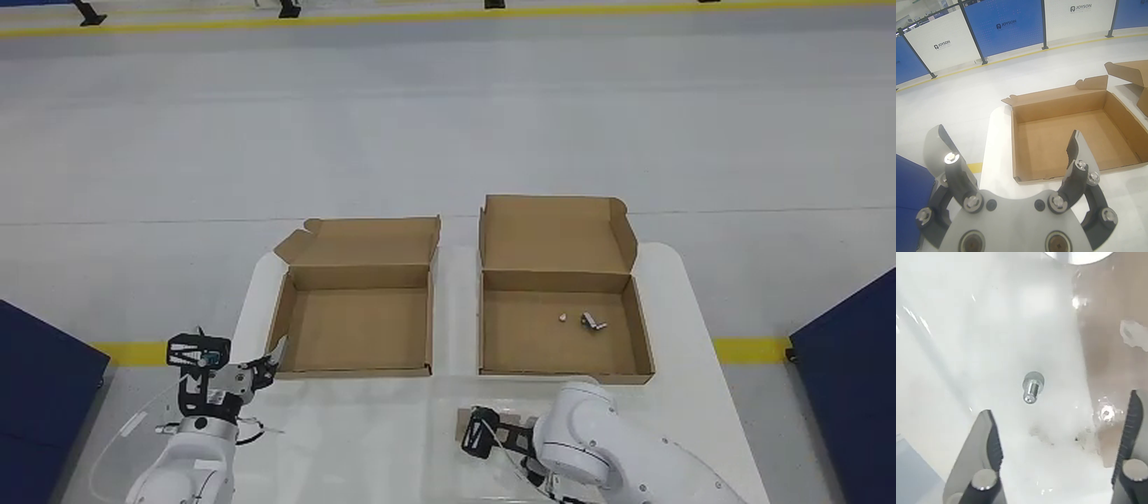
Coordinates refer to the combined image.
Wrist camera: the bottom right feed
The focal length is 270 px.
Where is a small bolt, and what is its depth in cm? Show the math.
Pixel: (1033, 386)
Edges: (1024, 401), (1039, 372)
Size in pixels = sqrt((1039 - 1024)^2 + (401 - 372)^2) = 33 px
Physical size ≈ 2.0 cm
Depth = focal length * physical size / size in pixels = 270 * 2.0 / 33 = 16.4 cm
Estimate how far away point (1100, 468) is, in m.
0.21
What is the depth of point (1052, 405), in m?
0.18
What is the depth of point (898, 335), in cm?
14.9
